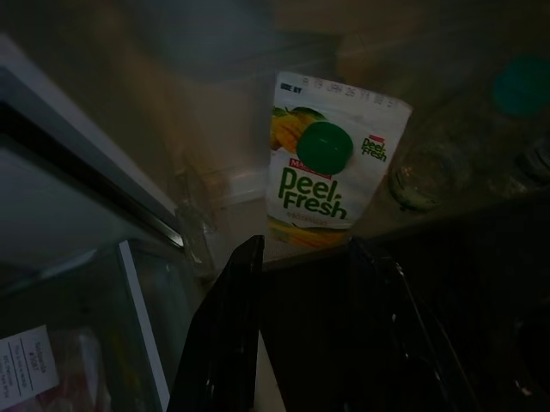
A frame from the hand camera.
Q: Does point x=313, y=233 or point x=312, y=136 sit farther from the camera?
(a) point x=313, y=233
(b) point x=312, y=136
A: (a)
Q: Which is nearest the camera out of point x=314, y=169 and point x=375, y=41?
(a) point x=375, y=41
(b) point x=314, y=169
A: (b)
Q: Is the separation between point x=319, y=99 and the camera under 200 mm?
(a) No
(b) Yes
A: (b)
Q: Point x=416, y=189 is it farther from camera than point x=229, y=155?
(a) No
(b) Yes
A: (a)
